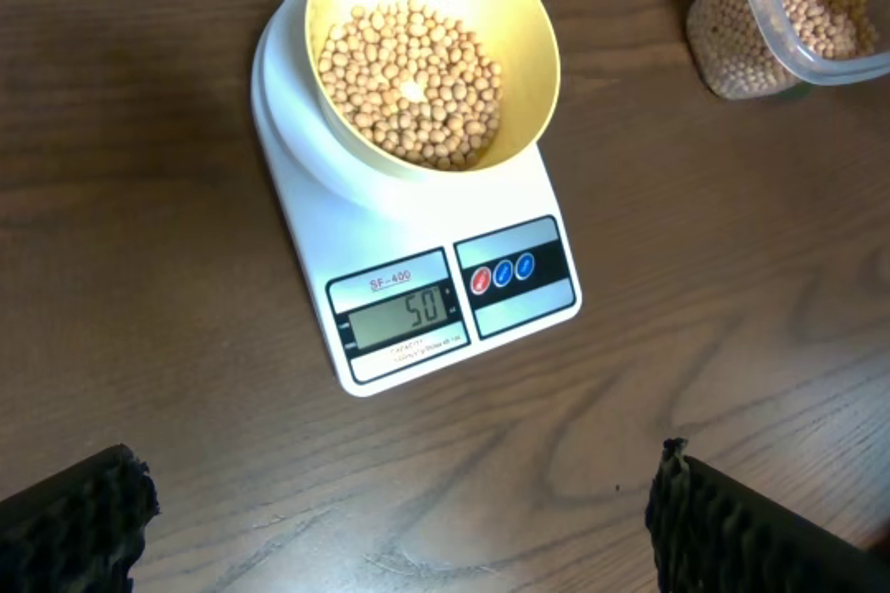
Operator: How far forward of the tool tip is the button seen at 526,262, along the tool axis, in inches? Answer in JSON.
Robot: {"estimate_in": 8.3}
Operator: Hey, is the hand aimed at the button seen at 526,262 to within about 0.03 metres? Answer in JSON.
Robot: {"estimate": false}
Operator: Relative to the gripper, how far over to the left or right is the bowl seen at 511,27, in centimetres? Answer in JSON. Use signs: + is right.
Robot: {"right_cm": 5.4}
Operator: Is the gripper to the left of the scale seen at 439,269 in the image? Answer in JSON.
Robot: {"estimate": true}
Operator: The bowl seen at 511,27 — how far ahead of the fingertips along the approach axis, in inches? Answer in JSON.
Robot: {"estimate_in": 9.1}
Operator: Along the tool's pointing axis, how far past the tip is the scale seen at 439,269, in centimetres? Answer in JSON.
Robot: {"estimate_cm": 19.2}
